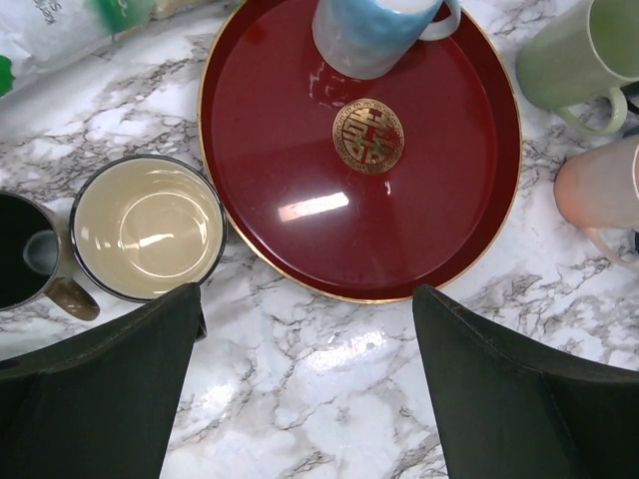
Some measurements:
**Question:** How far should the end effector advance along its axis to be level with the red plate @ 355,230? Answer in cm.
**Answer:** 15.6cm

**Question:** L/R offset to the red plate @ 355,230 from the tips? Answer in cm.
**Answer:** 3.7cm to the right

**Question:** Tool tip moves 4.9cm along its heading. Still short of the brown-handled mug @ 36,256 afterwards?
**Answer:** Yes

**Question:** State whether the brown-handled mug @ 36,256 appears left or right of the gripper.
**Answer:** Left

